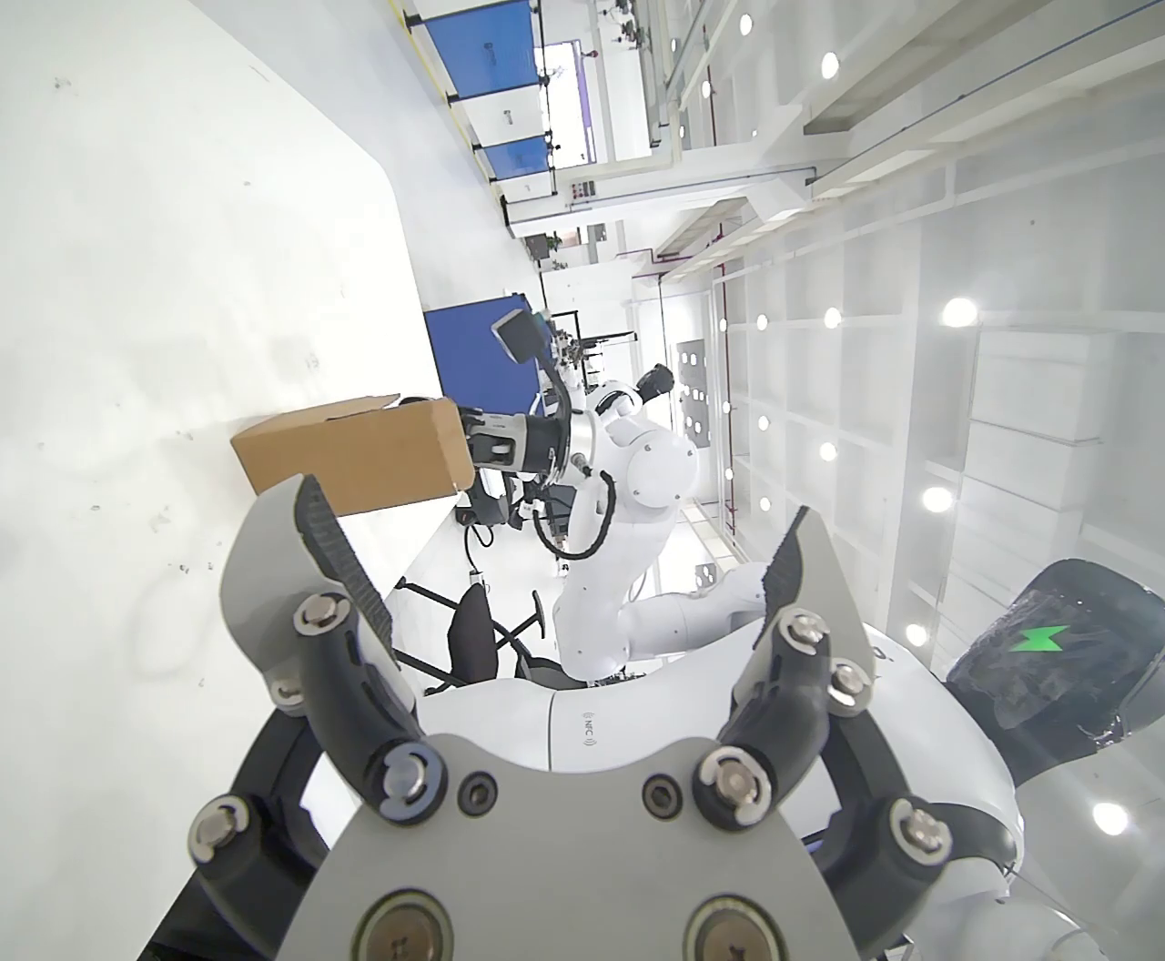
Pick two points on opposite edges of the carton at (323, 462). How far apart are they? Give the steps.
True span ≈ 17.6 cm
Edge pixels: (246, 477), (464, 435)
Span in the image = √((464 - 246)² + (477 - 435)²) = 222 px
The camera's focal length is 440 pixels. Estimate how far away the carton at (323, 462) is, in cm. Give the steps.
Depth = focal length × true span / span in the image = 440 × 17.6 / 222 = 34.9 cm
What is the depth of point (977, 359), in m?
4.472
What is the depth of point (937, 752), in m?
0.341
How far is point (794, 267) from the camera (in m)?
6.196
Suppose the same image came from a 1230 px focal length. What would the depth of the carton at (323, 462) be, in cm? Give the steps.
Depth = focal length × true span / span in the image = 1230 × 17.6 / 222 = 97.5 cm
